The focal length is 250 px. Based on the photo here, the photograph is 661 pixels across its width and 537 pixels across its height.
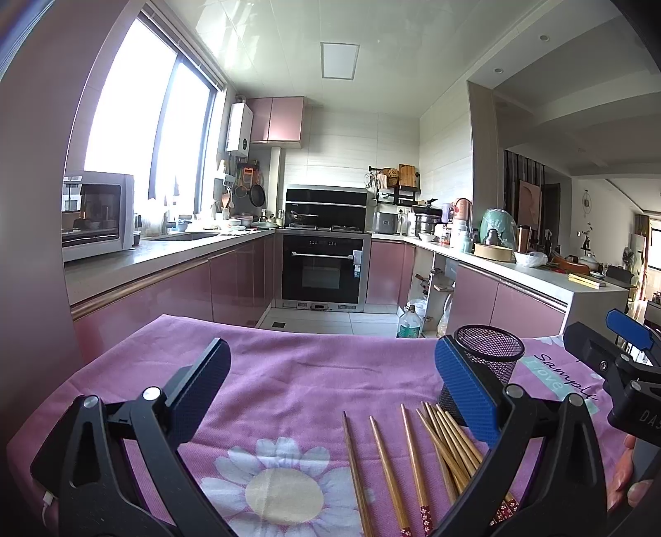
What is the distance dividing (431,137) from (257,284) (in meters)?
2.269

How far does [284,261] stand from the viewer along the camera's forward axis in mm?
2365

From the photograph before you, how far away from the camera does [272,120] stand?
2.360m

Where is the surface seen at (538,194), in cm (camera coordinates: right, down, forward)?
(311.0, -108.5, 278.5)

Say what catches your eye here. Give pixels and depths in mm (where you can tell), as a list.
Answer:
- black mesh cup (493,359)
- pink flowered tablecloth (289,379): 300 mm

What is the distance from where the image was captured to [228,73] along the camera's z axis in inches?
66.99

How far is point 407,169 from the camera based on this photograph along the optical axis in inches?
106.73

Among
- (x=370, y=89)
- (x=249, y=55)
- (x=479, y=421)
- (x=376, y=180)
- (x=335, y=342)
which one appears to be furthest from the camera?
(x=376, y=180)

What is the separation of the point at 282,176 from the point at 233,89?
1.165 metres

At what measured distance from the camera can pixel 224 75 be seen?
1.698 meters

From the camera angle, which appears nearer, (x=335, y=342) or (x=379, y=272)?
(x=335, y=342)

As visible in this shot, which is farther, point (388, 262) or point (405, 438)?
point (388, 262)

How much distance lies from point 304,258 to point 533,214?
132.51 inches

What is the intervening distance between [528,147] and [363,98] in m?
2.411

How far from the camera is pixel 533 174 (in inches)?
108.90

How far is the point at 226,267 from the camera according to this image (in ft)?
3.912

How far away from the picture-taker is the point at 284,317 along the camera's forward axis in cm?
226.1

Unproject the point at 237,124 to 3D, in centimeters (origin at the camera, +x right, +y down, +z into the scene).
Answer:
(-91.6, -137.5, 206.5)
